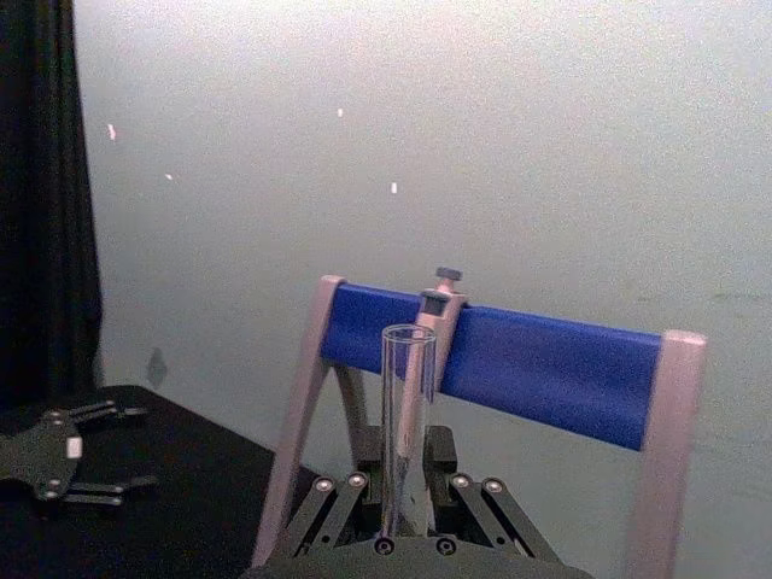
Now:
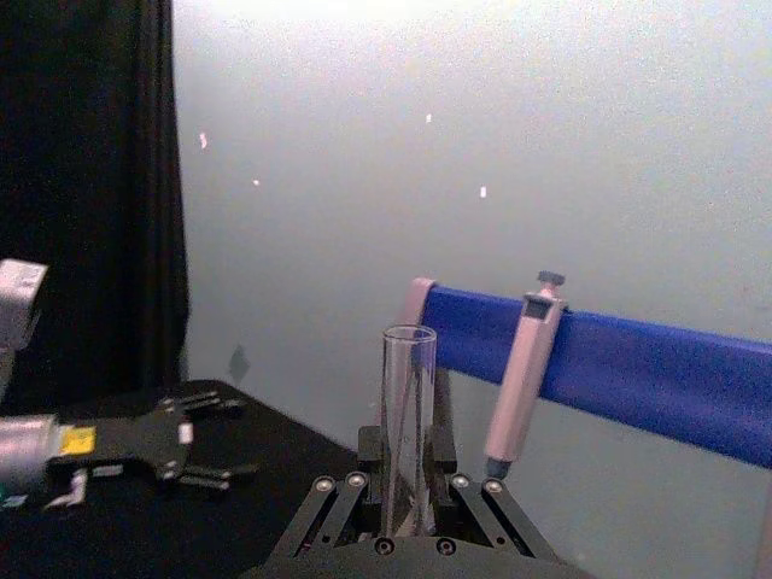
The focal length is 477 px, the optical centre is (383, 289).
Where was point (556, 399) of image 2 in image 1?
[454, 394]
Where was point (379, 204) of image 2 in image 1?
[293, 201]
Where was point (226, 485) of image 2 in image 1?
[118, 501]
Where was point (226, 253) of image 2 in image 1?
[139, 254]
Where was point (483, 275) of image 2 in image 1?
[395, 272]
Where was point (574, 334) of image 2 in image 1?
[473, 329]
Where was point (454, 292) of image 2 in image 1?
[359, 289]
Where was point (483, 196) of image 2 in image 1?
[394, 192]
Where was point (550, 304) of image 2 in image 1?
[447, 300]
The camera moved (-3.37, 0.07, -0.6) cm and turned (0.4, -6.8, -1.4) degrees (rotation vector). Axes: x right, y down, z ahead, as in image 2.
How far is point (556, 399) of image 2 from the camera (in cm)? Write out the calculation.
Same point in image 1: (454, 394)
Lens distortion: small
Corrected for the turn = (454, 394) rotated by (-0.4, 6.8, 1.4) degrees = (511, 403)
Shift in x = 511 − 556 = -45 px
Pixels from centre = 511 − 383 = 128 px
Depth = (focal length × move right − pixels from centre × move ahead) ÷ shift = (477 × (-3.37) − 128 × (-0.6)) ÷ (-45) = (-1607.49 − (-76.8)) ÷ (-45) = -1530.69 ÷ (-45) = 34.0 cm
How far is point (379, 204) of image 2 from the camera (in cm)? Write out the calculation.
Same point in image 1: (293, 201)
Lens distortion: small
Corrected for the turn = (293, 201) rotated by (-0.4, 6.8, 1.4) degrees = (353, 204)
Shift in x = 353 − 379 = -26 px
Pixels from centre = 353 − 383 = -30 px
Depth = (focal length × move right − pixels from centre × move ahead) ÷ shift = (477 × (-3.37) − (-30) × (-0.6)) ÷ (-26) = (-1607.49 − 18) ÷ (-26) = -1625.49 ÷ (-26) = 62.5 cm
